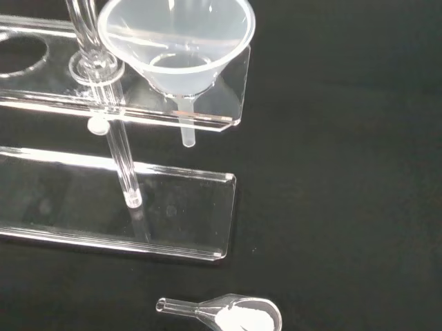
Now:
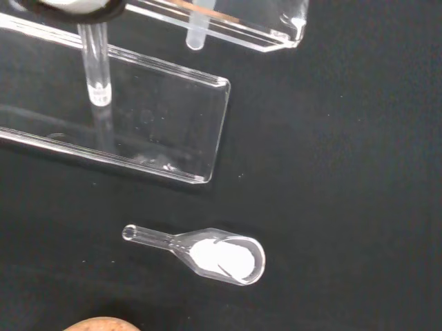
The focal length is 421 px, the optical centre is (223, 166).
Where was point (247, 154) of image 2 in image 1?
[257, 231]
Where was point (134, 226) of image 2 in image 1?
[164, 299]
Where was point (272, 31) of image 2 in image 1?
[222, 117]
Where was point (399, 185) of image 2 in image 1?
[399, 241]
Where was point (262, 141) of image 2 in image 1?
[268, 218]
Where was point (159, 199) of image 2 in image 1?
[186, 276]
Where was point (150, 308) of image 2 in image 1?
out of view
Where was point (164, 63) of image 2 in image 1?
[182, 170]
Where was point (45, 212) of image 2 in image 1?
[94, 295]
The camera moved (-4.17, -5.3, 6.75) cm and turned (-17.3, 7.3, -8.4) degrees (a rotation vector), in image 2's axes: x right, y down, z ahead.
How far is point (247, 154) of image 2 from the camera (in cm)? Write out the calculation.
Same point in image 1: (257, 231)
Lens distortion: small
With the camera's turn undone = (257, 231) rotated by (17.3, -7.3, 8.4) degrees = (203, 103)
Parallax in y = 103 − 154 = -51 px
Pixels from centre = 103 − 166 = -63 px
Depth = (focal length × move down − pixels from centre × move ahead) ÷ parallax = (421 × (-5.3) − (-63) × 6.75) ÷ (-51) = (-2231.3 − (-425.25)) ÷ (-51) = -1806.05 ÷ (-51) = 35.4 cm
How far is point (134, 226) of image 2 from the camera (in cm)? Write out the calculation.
Same point in image 1: (164, 299)
Lens distortion: small
With the camera's turn undone = (164, 299) rotated by (17.3, -7.3, 8.4) degrees = (102, 156)
Parallax in y = 156 − 226 = -70 px
Pixels from centre = 156 − 166 = -10 px
Depth = (focal length × move down − pixels from centre × move ahead) ÷ parallax = (421 × (-5.3) − (-10) × 6.75) ÷ (-70) = (-2231.3 − (-67.5)) ÷ (-70) = -2163.8 ÷ (-70) = 30.9 cm
